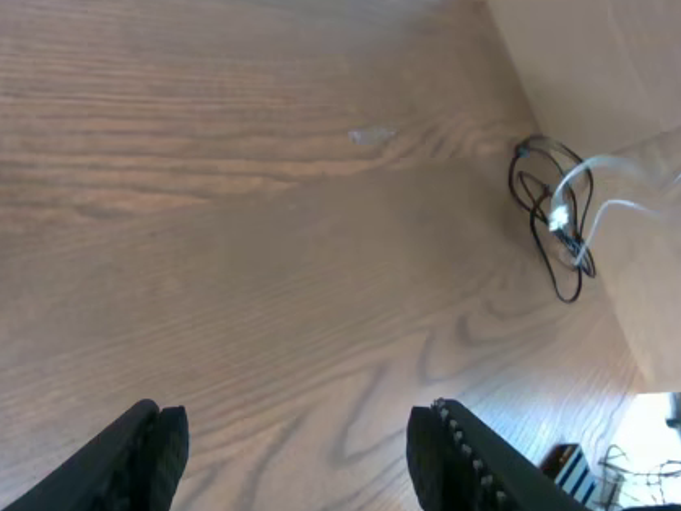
<question>What's the lateral misalignment of the wooden side board @ 301,310 relative to the jaws?</question>
<answer>Right by 1 mm.</answer>
<question>By how much should the gripper move forward to bring its tips level with the wooden side board @ 301,310?</question>
<answer>Around 303 mm.</answer>
